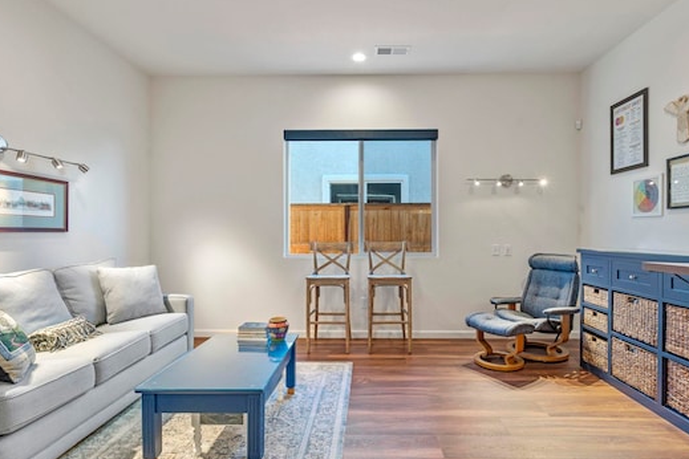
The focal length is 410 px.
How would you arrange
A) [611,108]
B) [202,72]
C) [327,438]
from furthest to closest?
[202,72] → [611,108] → [327,438]

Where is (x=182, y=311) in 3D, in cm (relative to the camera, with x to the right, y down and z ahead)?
(-138, 70, 359)

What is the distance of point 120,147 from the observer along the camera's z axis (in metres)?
4.16

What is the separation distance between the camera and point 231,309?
4.62 m

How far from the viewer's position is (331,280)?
4.16 metres

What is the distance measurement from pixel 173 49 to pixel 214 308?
2.66m

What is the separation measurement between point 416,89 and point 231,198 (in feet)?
7.74

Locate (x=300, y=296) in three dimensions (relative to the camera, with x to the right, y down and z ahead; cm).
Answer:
(-48, 74, 458)

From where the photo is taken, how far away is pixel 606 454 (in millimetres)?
2153

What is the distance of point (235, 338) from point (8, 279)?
1.38 meters

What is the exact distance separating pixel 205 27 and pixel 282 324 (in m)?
2.54

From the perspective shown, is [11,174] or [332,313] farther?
[332,313]

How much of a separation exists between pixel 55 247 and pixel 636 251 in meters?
4.57

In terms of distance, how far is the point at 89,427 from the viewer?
2356 millimetres

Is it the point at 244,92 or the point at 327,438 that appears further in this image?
the point at 244,92

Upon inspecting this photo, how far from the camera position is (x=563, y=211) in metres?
4.37

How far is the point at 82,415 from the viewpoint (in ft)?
7.45

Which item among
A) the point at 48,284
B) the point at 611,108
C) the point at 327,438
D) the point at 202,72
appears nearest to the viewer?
the point at 327,438

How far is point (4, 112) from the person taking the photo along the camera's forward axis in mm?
2848

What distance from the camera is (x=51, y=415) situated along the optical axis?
205 cm

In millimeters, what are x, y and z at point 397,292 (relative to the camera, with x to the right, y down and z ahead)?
(589, 695, 4497)

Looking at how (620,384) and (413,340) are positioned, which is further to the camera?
(413,340)

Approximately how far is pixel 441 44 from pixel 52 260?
3690 millimetres
